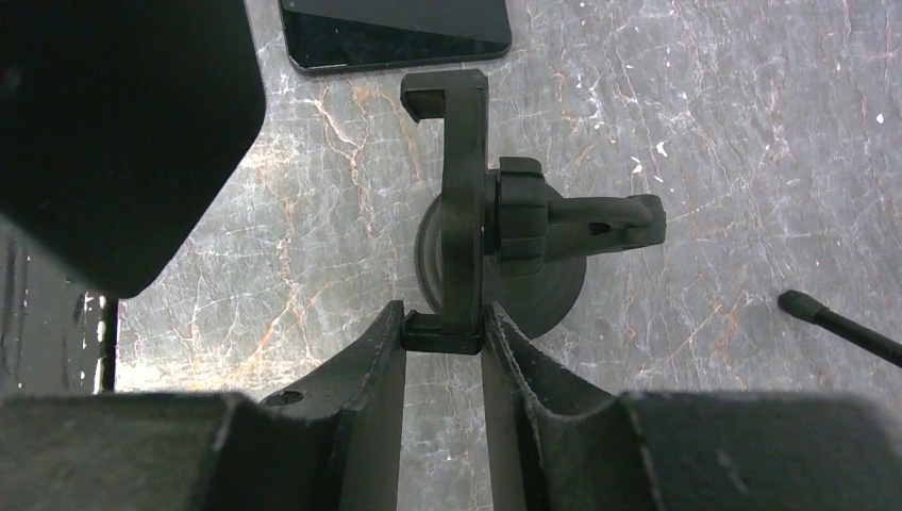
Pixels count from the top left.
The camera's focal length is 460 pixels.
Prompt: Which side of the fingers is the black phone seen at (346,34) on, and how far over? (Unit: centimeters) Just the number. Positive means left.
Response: 6.3

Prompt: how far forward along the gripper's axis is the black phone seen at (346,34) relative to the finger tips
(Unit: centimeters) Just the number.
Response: 20.8

